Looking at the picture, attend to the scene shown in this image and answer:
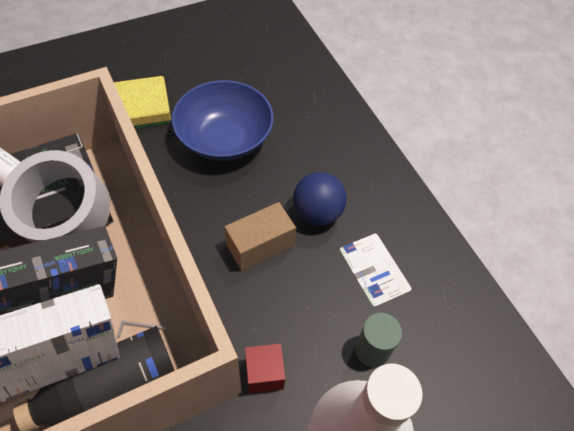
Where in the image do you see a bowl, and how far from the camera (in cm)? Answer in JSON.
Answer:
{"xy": [222, 120], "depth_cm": 79.2}

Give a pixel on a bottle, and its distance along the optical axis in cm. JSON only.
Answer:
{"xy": [97, 382], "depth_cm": 53.1}

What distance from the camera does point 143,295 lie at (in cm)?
64.6

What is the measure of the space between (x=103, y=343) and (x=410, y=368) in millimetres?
329

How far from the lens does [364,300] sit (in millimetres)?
657

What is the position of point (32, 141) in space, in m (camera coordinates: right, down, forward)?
(-0.321, -0.093, 0.701)

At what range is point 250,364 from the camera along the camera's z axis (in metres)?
0.573

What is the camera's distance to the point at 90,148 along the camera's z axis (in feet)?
2.478

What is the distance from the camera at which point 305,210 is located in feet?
2.191

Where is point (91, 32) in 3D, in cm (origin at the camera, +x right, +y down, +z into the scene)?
(-31.2, -29.1, 88.4)

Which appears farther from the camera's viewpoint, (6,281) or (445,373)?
(445,373)

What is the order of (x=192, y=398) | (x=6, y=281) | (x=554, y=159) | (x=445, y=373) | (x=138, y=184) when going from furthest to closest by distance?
(x=554, y=159) > (x=138, y=184) > (x=445, y=373) > (x=192, y=398) > (x=6, y=281)

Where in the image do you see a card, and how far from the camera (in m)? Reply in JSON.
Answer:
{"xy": [375, 269], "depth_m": 0.679}

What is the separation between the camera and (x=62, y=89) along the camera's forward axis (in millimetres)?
659

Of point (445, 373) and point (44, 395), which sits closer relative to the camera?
point (44, 395)

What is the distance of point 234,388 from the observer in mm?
566

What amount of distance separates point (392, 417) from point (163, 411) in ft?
0.955

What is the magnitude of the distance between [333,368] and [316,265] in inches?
5.01

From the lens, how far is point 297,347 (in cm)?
62.3

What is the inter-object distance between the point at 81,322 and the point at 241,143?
376 millimetres
